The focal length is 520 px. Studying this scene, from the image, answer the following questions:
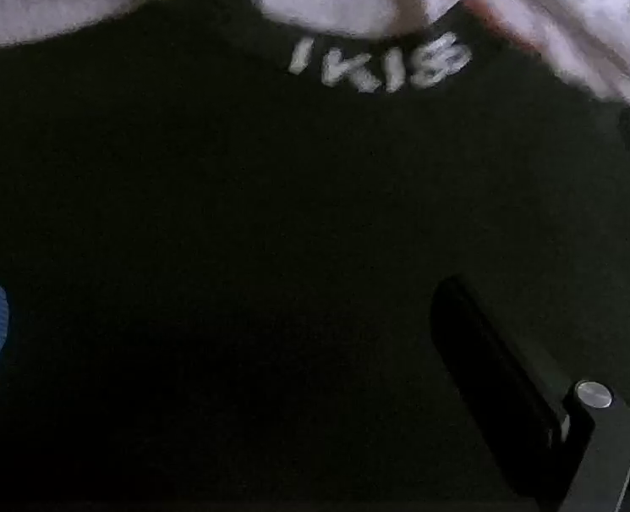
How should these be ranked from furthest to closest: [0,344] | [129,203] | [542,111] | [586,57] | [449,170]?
1. [586,57]
2. [542,111]
3. [449,170]
4. [129,203]
5. [0,344]

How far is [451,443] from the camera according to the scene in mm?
142

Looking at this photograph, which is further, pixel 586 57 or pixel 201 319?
pixel 586 57

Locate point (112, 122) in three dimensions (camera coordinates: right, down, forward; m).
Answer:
(-0.064, -0.042, 0.153)

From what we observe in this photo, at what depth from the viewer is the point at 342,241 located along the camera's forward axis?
0.160m

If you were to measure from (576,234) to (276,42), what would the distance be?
5.74 inches

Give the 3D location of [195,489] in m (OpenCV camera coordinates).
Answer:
(-0.025, 0.057, 0.115)

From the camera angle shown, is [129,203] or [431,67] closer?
[129,203]

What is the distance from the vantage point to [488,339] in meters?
0.096

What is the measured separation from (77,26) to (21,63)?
0.030 meters

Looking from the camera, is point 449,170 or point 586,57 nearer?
point 449,170

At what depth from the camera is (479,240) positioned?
18.0 cm

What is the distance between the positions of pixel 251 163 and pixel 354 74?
6.6cm

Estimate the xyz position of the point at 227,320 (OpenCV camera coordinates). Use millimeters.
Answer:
(-23, 17, 138)

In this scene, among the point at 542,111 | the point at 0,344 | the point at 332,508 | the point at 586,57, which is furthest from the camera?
the point at 586,57

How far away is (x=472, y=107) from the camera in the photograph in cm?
21.1

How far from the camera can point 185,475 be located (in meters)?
0.116

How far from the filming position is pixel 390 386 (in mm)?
145

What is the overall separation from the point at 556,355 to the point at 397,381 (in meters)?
0.068

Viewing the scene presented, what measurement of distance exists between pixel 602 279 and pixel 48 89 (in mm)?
223

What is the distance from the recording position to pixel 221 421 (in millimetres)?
125

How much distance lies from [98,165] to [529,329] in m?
0.153

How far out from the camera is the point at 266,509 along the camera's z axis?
117 mm
